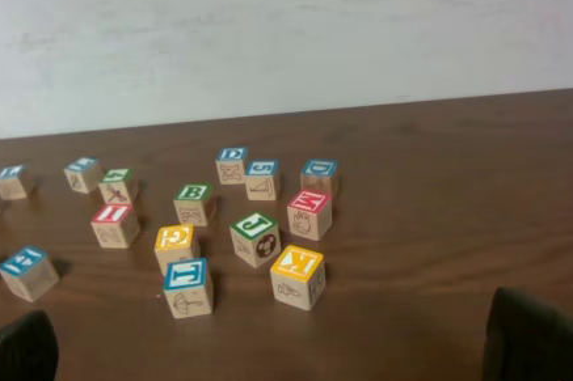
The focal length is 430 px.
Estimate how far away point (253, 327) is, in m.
0.30
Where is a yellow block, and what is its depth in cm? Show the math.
Position in the image: (296, 263)
Opposite edges: (279, 257), (315, 269)
Size in the image = √((315 − 279)² + (269 − 257)²) = 38 px
True size ≈ 2.8 cm
Distance = focal length × true size ÷ size in the image = 430 × 2.8 ÷ 38 = 31.7 cm
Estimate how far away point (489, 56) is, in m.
0.55
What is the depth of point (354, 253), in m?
0.35
